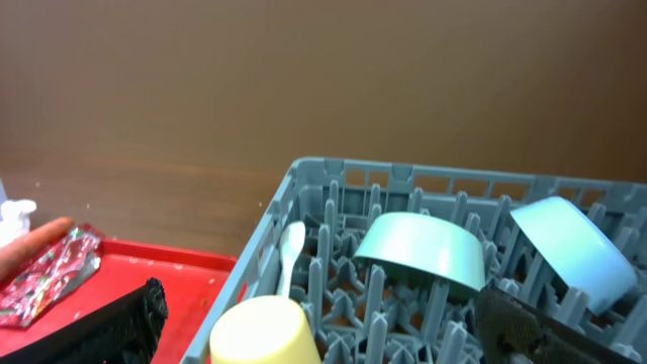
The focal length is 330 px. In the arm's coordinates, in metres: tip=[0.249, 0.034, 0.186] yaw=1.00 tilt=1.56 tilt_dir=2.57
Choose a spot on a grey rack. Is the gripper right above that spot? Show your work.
Grey rack: pixel (334, 166)
Going straight down, the gripper lands: below the picture
Gap right in the picture ≈ 0.020 m
Gap up in the picture ≈ 0.355 m
Picture right, in the arm's axes = (cos(yaw), sin(yaw)) = (cos(1.00), sin(1.00)) = (0.540, 0.841)
Picture up, in the arm's axes = (-sin(yaw), cos(yaw)) = (-0.841, 0.540)
Move = gap right * picture right + gap up * picture up = 0.020 * (0.540, 0.841) + 0.355 * (-0.841, 0.540) = (-0.288, 0.209) m
New position = tip + move = (0.249, 0.034) + (-0.288, 0.209) = (-0.039, 0.243) m
Length of the move = sqrt((-0.288)^2 + 0.209^2) = 0.356 m
Lined up (within 0.02 m)? 0.356 >= 0.02, so no
